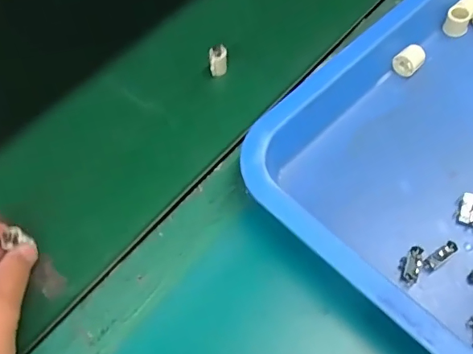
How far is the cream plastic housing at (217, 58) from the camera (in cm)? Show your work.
Edges: (217, 44), (219, 76)
True span ≈ 2.7 cm
Span in pixels = √((219 - 217)² + (76 - 44)²) = 32 px
Focal length ≈ 480 px
Depth = focal length × true span / span in pixels = 480 × 2.7 / 32 = 40.5 cm
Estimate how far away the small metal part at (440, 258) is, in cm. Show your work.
Edges: (424, 270), (455, 242)
True span ≈ 2.7 cm
Span in pixels = √((455 - 424)² + (270 - 242)²) = 42 px
Depth = focal length × true span / span in pixels = 480 × 2.7 / 42 = 30.9 cm
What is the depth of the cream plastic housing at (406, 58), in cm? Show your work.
Edges: (395, 72), (422, 48)
True span ≈ 3.1 cm
Span in pixels = √((422 - 395)² + (72 - 48)²) = 36 px
Depth = focal length × true span / span in pixels = 480 × 3.1 / 36 = 41.3 cm
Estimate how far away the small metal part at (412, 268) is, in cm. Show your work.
Edges: (419, 246), (405, 285)
True span ≈ 2.7 cm
Span in pixels = √((419 - 405)² + (285 - 246)²) = 41 px
Depth = focal length × true span / span in pixels = 480 × 2.7 / 41 = 31.6 cm
